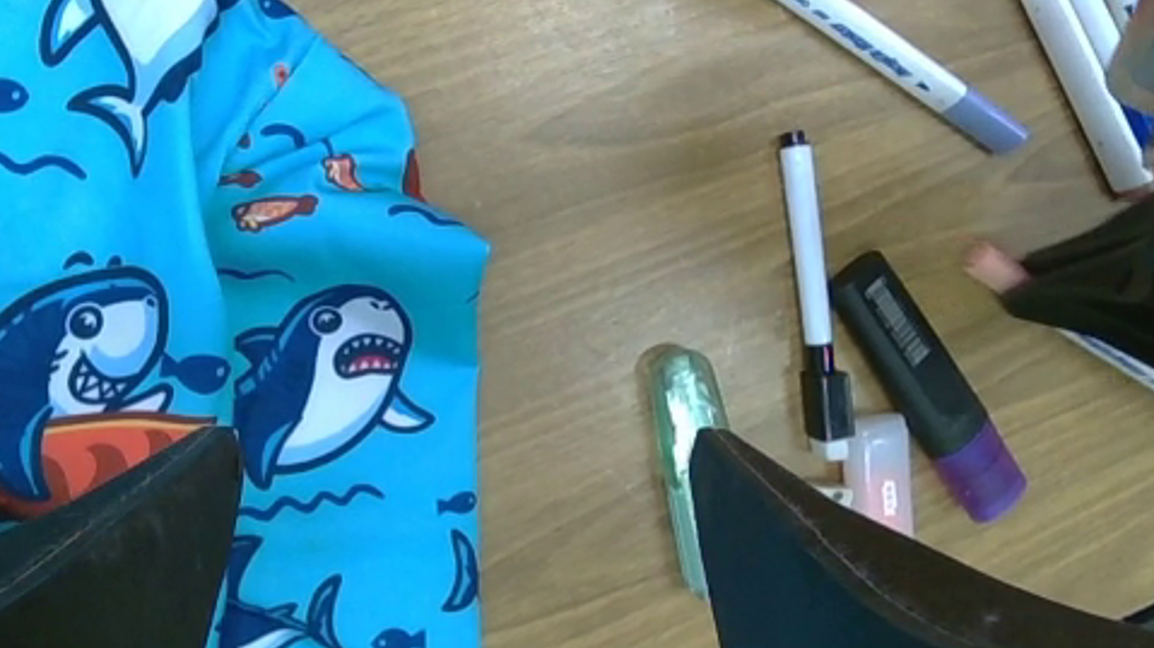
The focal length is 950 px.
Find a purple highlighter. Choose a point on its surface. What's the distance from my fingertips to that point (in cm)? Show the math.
Where the fingertips would meet: pixel (462, 448), depth ≈ 14.9 cm
Purple highlighter: pixel (926, 389), depth ≈ 32.2 cm
Ahead = object depth − fingertip depth = 32.2 − 14.9 = 17.3 cm
Right of the fingertips ≈ 15.2 cm
Down from the fingertips ≈ 0.2 cm
Straight-line distance = √(ahead² + right² + down²) = √(17.3² + 15.2² + 0.2²) = 23.0 cm
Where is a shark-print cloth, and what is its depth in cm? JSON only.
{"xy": [71, 208], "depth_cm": 23.4}
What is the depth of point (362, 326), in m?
0.276
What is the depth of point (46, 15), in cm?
23.4
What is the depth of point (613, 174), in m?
0.303
